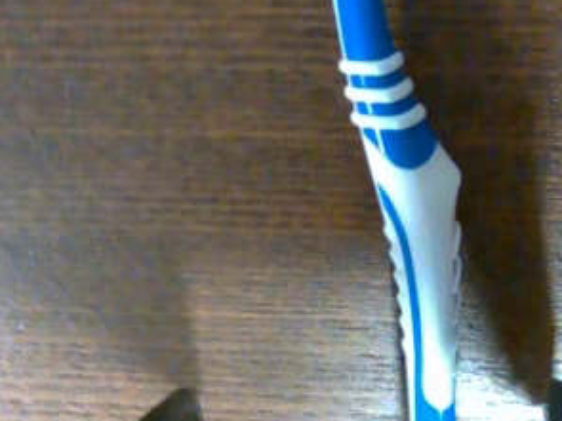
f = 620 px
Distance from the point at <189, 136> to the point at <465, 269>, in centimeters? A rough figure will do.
Roughly 5 cm in a straight line.
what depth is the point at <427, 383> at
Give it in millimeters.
That's 89 mm.
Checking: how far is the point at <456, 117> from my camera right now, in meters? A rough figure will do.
Close to 0.09 m.
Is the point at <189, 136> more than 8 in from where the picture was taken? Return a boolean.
False
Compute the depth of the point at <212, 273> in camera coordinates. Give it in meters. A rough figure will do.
0.10 m or so.
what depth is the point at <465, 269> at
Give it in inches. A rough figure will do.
Roughly 4 in.
